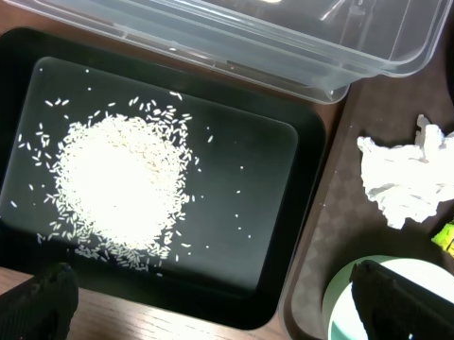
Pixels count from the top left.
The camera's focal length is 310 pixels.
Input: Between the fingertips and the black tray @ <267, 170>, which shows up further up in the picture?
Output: The black tray @ <267, 170>
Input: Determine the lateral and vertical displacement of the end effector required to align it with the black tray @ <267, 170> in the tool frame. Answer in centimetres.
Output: Right: 5.0 centimetres; down: 5.0 centimetres
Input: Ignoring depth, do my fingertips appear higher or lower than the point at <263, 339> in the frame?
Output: Higher
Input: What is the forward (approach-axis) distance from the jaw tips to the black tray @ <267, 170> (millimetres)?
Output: Approx. 179 millimetres
